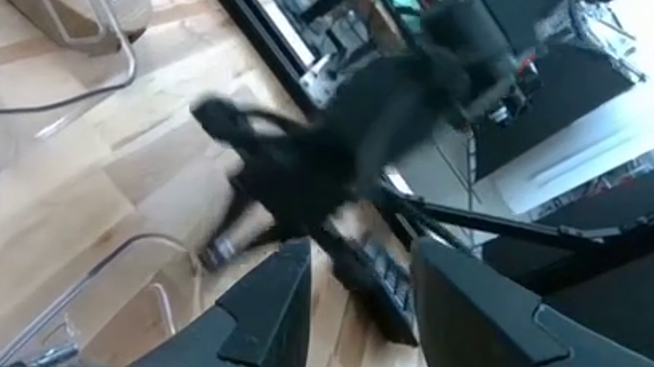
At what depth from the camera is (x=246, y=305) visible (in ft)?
0.243

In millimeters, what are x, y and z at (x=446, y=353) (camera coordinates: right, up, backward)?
(20, -28, -87)

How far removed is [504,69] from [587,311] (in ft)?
8.999

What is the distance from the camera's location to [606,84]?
4.571 metres

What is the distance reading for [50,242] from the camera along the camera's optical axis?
12.54 inches

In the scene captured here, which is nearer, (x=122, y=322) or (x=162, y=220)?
(x=122, y=322)

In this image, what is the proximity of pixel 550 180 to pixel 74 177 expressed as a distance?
5.029 metres

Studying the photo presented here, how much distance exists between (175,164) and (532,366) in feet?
1.390

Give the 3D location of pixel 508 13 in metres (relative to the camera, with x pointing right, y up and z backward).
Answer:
(0.125, 0.117, -0.356)

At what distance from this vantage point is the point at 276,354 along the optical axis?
0.220ft

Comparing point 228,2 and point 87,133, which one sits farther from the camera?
point 228,2

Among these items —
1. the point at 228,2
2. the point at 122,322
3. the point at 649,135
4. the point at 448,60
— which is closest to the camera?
the point at 448,60

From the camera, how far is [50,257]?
314mm

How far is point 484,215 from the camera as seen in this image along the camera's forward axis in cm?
74.3

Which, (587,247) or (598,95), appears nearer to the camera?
(587,247)

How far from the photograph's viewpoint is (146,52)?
49.8 cm

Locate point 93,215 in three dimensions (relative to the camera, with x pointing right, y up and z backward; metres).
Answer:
(-0.160, -0.022, -0.354)

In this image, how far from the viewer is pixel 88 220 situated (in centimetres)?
35.0

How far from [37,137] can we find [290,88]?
0.407 metres

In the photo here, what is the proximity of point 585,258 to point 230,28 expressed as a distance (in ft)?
1.876

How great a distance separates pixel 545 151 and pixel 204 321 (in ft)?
17.010

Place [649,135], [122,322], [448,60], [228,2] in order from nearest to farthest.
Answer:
[448,60]
[122,322]
[228,2]
[649,135]

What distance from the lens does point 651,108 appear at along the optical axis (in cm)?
447.9
